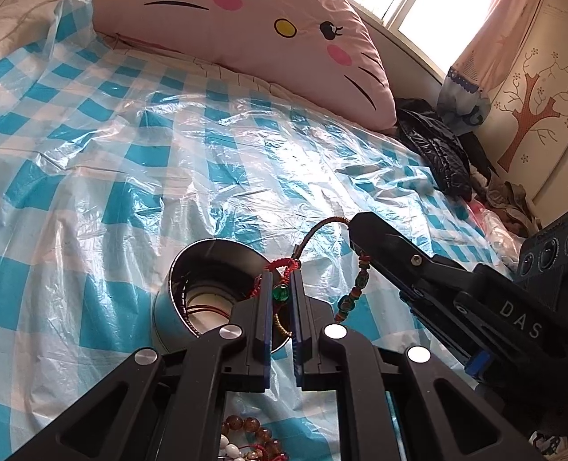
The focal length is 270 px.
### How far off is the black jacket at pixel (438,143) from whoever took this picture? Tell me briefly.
Depth: 91.5 centimetres.

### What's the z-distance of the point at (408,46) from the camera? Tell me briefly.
Roughly 98.7 centimetres.

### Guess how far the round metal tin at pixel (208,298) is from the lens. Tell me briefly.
The camera is 21.8 centimetres from the round metal tin at pixel (208,298).

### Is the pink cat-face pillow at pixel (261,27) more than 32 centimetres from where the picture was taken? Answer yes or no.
yes

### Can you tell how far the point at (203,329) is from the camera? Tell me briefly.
Estimated at 19.5 centimetres.

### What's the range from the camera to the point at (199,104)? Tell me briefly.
It's roughly 50.1 centimetres from the lens.

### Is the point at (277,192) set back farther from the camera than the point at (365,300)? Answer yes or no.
yes

